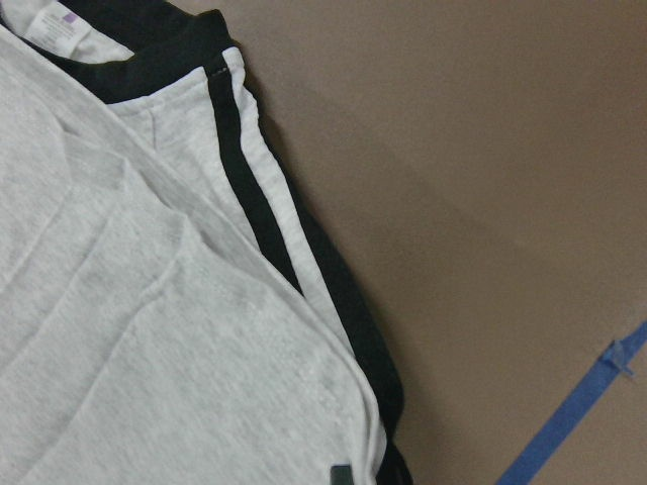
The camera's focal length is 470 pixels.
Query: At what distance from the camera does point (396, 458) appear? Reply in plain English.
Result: I'd say 194 mm.
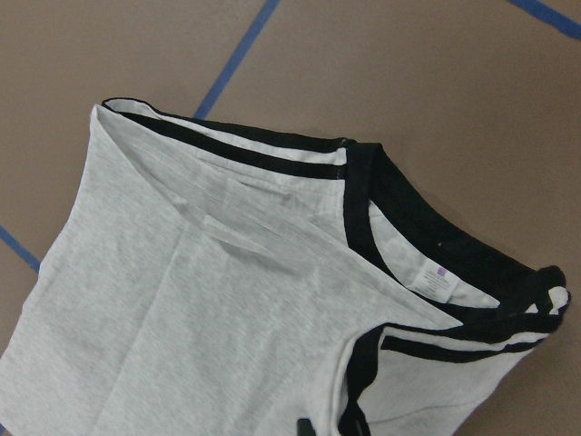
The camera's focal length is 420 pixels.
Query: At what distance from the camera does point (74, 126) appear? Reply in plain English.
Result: I'd say 373 mm.
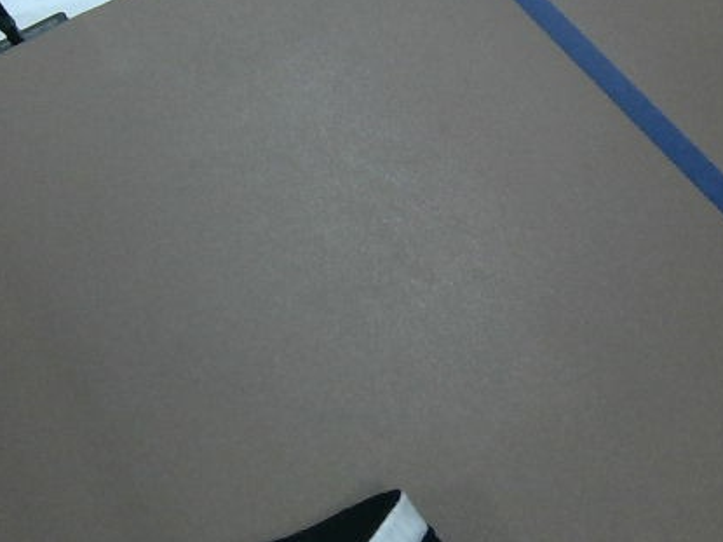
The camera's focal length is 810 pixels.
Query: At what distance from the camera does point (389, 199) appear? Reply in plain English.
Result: I'd say 260 mm.
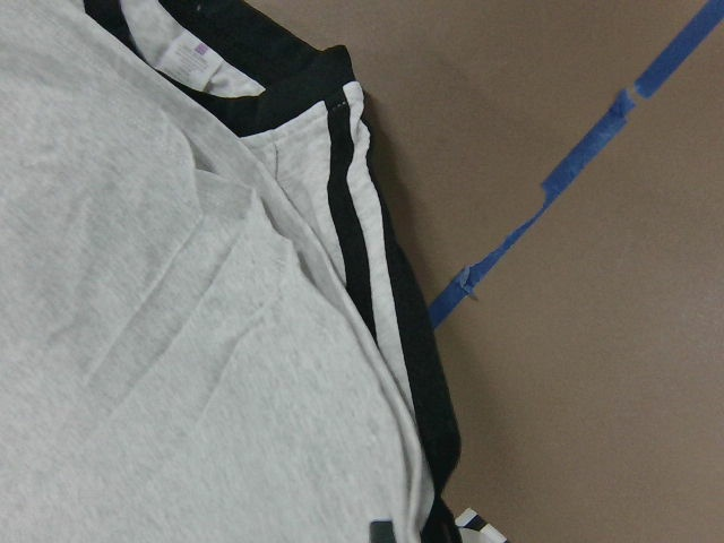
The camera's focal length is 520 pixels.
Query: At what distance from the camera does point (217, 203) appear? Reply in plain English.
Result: I'd say 258 mm.
